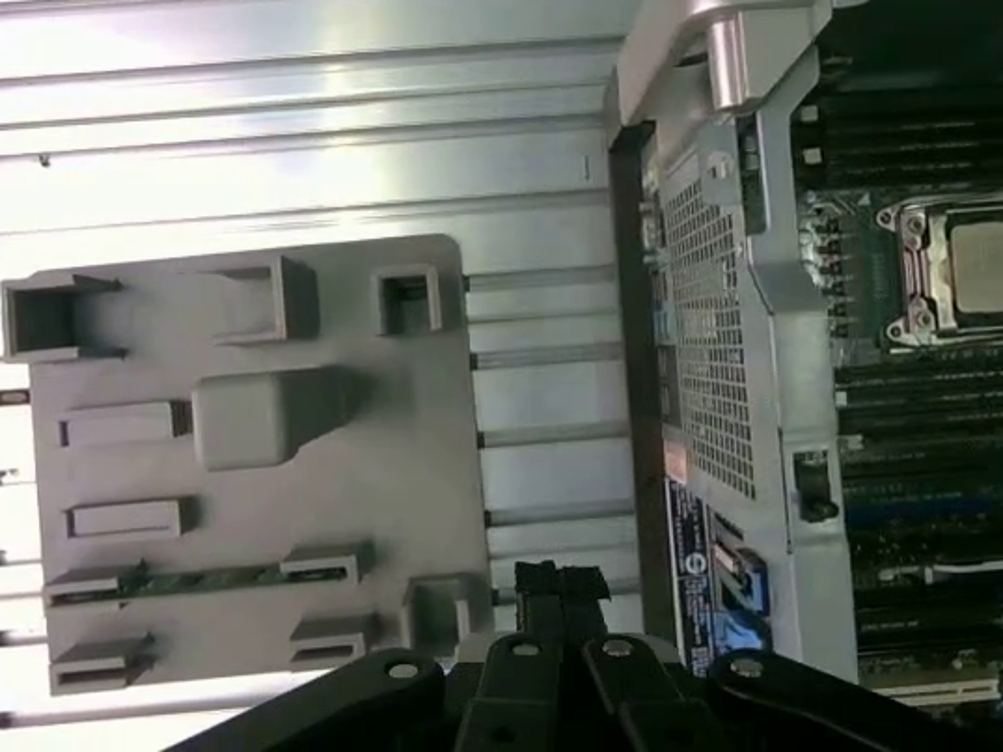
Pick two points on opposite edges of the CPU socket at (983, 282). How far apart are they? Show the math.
Physical size ≈ 7.3 cm
Edge pixels: (977, 196), (989, 345)
Size in pixels = √((989 - 977)² + (345 - 196)²) = 149 px
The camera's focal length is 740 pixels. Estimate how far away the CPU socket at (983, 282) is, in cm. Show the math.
Depth = focal length · physical size / size in pixels = 740 · 7.3 / 149 = 36.3 cm
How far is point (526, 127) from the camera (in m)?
0.380
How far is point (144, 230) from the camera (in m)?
0.375
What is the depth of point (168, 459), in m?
0.361
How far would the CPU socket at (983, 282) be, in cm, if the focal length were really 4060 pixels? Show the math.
Depth = focal length · physical size / size in pixels = 4060 · 7.3 / 149 = 198.9 cm
